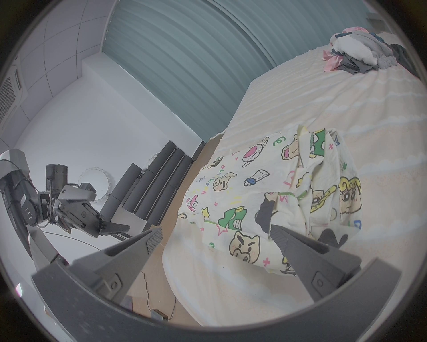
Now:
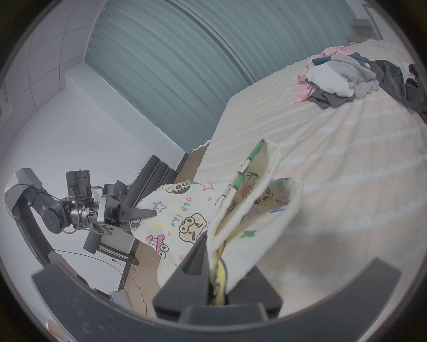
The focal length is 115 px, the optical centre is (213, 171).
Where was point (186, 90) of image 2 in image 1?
[205, 75]
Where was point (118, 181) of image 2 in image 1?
[133, 164]
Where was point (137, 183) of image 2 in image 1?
[152, 167]
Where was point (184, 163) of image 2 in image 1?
[200, 151]
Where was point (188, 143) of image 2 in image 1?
[205, 130]
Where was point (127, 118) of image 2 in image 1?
[145, 103]
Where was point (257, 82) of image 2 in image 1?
[280, 65]
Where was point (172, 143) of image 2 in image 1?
[190, 130]
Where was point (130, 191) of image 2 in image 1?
[144, 175]
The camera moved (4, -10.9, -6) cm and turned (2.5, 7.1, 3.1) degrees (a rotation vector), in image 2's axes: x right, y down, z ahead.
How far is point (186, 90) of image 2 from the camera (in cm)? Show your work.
In image 1: (205, 75)
Lens distortion: too large to triangulate
Depth ~ 132.7 cm
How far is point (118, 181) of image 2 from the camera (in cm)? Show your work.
In image 1: (133, 164)
Lens distortion: too large to triangulate
Depth ~ 126.2 cm
